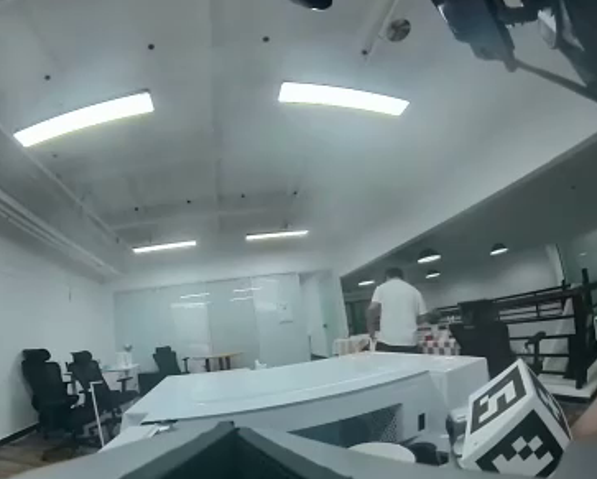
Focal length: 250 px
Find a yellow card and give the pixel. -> I don't see any yellow card in this image.
